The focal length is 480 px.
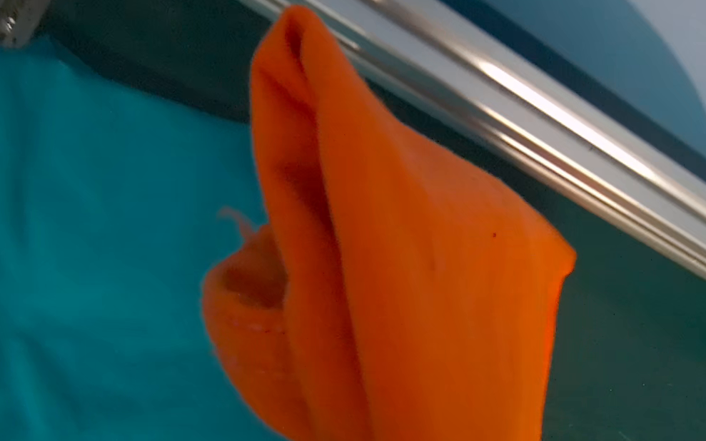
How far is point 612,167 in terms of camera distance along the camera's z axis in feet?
0.691

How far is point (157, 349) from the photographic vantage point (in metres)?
0.229

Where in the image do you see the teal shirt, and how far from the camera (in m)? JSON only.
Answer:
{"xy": [65, 310], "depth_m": 0.227}

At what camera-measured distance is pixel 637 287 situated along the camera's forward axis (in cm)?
29.6

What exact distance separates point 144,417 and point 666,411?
0.310 m

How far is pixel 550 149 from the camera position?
20.7cm

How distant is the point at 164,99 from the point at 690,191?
10.29 inches

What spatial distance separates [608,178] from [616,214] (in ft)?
0.092

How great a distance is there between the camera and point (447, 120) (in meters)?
0.217

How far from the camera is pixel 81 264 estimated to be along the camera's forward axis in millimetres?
230

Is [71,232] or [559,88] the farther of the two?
[71,232]

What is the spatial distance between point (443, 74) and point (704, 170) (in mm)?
161

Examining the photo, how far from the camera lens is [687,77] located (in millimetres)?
186

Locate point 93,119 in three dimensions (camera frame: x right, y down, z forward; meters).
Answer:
(-0.109, -0.041, 0.243)

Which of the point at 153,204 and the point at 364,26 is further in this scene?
the point at 153,204

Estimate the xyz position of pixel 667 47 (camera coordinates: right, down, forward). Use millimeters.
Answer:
(130, -68, 178)

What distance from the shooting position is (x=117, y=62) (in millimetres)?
265

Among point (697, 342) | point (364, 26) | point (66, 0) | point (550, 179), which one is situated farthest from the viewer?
point (697, 342)
